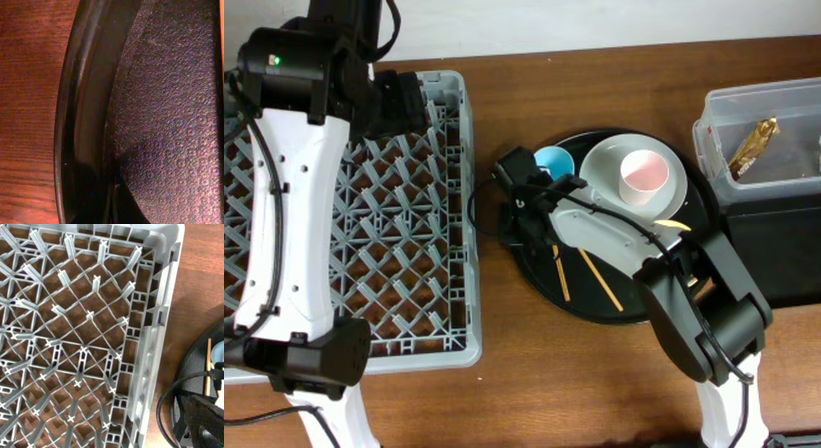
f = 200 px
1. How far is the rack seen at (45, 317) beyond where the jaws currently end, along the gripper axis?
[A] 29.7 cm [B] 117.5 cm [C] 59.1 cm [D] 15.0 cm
[A]
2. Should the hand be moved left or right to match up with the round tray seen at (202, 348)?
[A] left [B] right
[B]
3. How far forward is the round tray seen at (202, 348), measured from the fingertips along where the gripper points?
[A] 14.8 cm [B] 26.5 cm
[B]
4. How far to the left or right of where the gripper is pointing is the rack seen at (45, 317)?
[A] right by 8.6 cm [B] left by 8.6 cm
[B]
